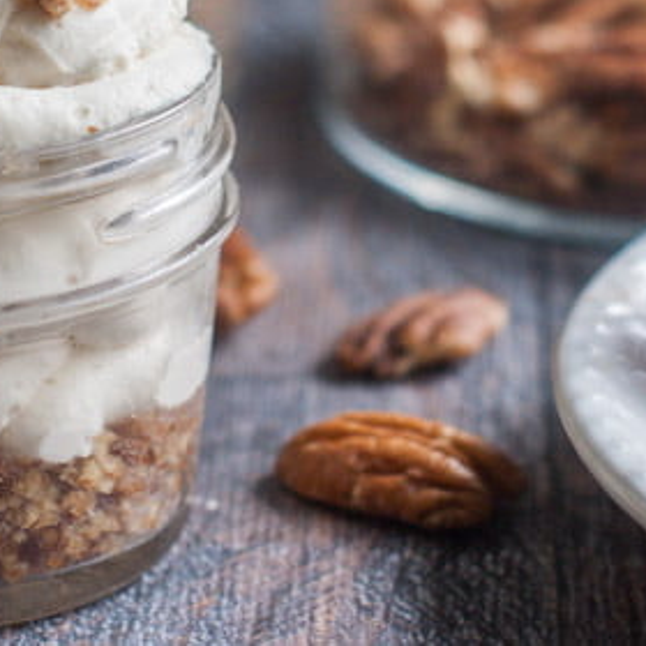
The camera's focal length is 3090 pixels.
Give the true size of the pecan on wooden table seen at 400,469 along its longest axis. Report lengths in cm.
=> 2.9 centimeters
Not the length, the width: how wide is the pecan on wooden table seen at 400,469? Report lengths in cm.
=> 1.2 centimeters
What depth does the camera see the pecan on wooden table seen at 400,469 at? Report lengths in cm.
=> 36.8 centimeters
